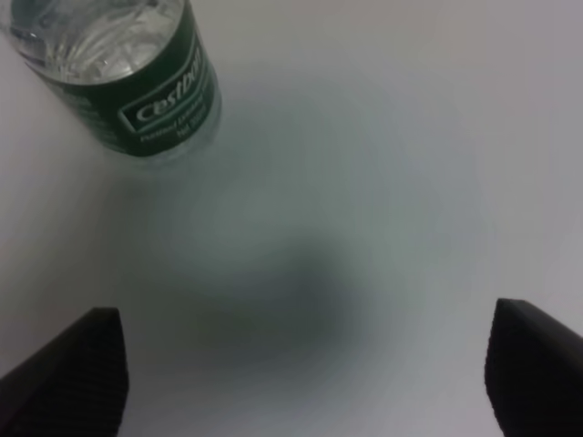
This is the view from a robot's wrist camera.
How far apart are the spot at pixel 67,325 and the spot at pixel 387,295 in real space, point to point?
A: 2.8 centimetres
B: 6.0 centimetres
C: 28.0 centimetres
D: 13.0 centimetres

D

Looking at this photo, what's the depth of the bottle @ 127,72?
A: 17.2 centimetres
B: 24.7 centimetres

A

Camera distance of the spot at pixel 559,26?
A: 100.4 centimetres
B: 25.8 centimetres
C: 50.9 centimetres

B

the depth at the spot at pixel 484,85?
A: 11.5 centimetres
B: 25.0 centimetres

B

distance camera the spot at pixel 387,295
A: 10.2 centimetres
B: 22.1 centimetres
C: 15.0 centimetres

B

Checking: how far is the spot at pixel 512,180 from my camera right now?
A: 7.4 centimetres
B: 41.5 centimetres
C: 23.4 centimetres
D: 13.2 centimetres

C

i need the depth for the spot at pixel 477,126
A: 24.3 centimetres
B: 50.0 centimetres

A

the depth at the spot at pixel 67,325?
A: 4.7 centimetres
B: 22.5 centimetres
C: 10.2 centimetres

B

